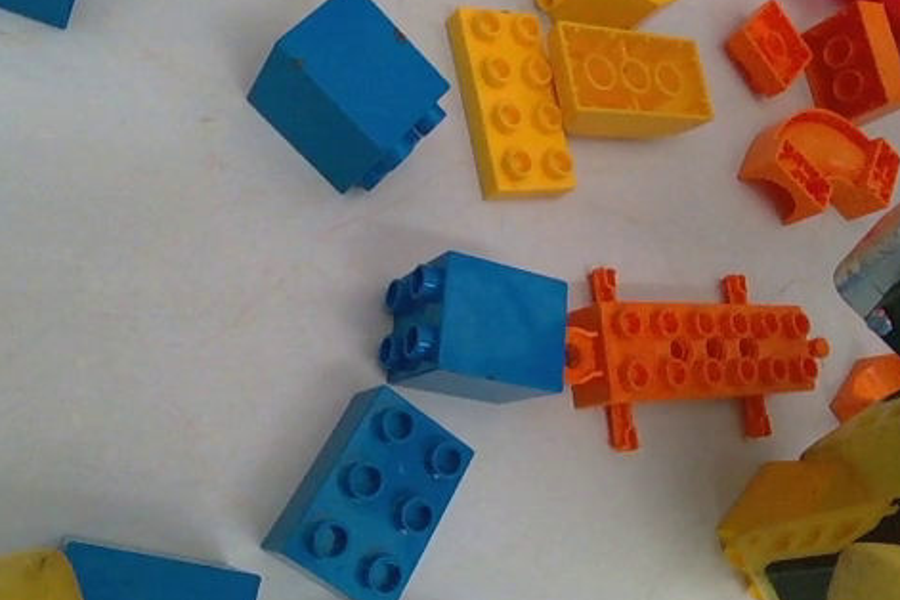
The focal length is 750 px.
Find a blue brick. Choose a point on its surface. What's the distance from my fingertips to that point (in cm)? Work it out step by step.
Where the fingertips would meet: at (453, 586), depth ≈ 9.4 cm
Blue brick: at (344, 86), depth ≈ 19.0 cm
Ahead = object depth - fingertip depth = 19.0 - 9.4 = 9.6 cm
Right of the fingertips ≈ -2.6 cm
Down from the fingertips ≈ -9.1 cm
Straight-line distance = √(ahead² + right² + down²) = √(9.6² + (-2.6)² + (-9.1)²) = 13.5 cm
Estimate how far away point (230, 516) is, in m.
0.18
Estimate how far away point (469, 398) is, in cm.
22.0
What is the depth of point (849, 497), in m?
0.23
